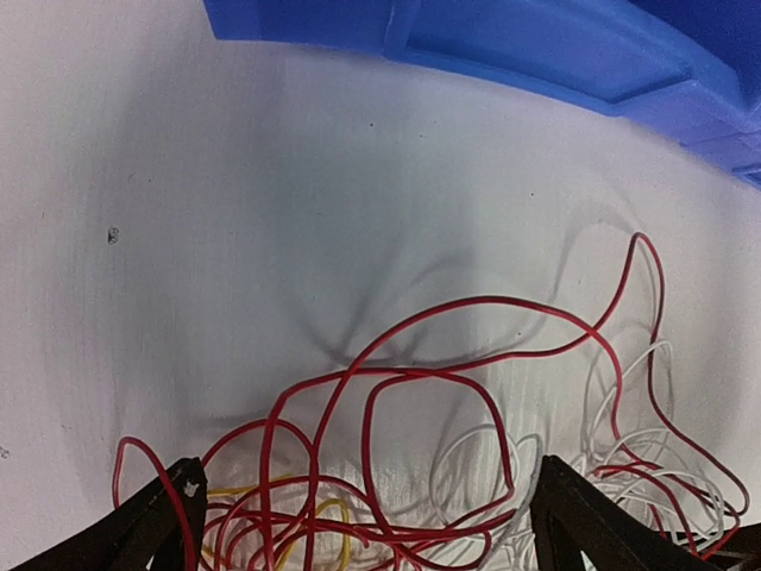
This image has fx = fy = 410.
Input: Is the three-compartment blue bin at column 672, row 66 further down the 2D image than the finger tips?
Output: No.
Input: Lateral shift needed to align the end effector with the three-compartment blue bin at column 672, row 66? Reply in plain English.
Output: Roughly 0.07 m to the right.
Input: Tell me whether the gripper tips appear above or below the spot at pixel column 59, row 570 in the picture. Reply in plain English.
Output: In the picture, the gripper tips are above the spot at pixel column 59, row 570.
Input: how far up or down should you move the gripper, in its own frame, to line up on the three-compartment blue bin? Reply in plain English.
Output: Moving 0.10 m up aligns it.
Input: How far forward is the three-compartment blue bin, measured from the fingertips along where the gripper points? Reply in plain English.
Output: 0.02 m.
